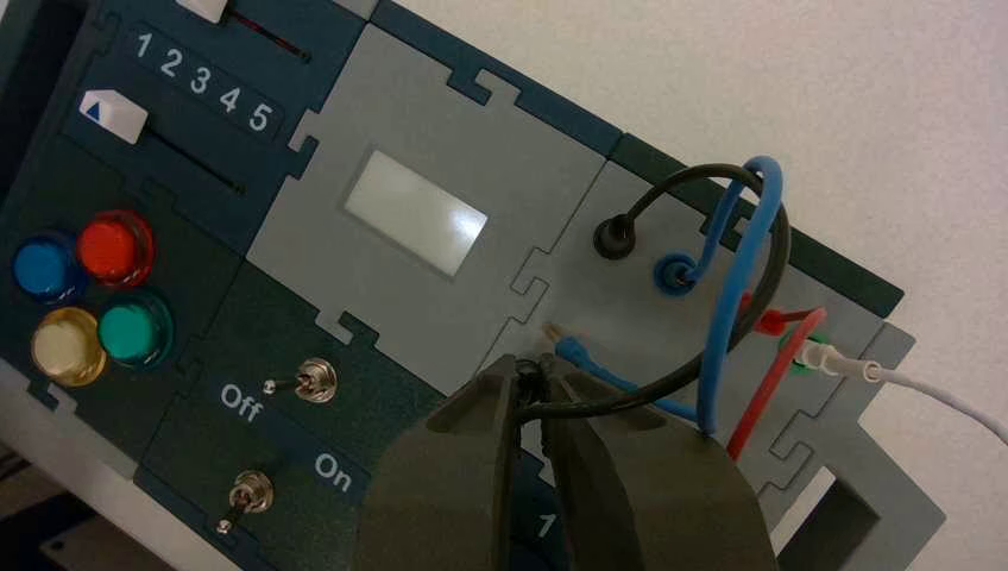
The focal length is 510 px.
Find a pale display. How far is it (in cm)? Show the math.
Location: (417, 214)
Edge pixels: (357, 178), (471, 248)
Size in pixels = sqrt((471 - 357)**2 + (248 - 178)**2) = 134 px
Actual size ~ 5.0 cm
Depth = focal length * actual size / size in pixels = 510 * 5.0 / 134 = 19.0 cm
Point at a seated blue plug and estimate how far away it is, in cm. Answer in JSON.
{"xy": [674, 274], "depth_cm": 16.4}
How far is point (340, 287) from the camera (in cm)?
19.0
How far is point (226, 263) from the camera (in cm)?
19.8
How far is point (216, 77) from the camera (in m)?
0.19
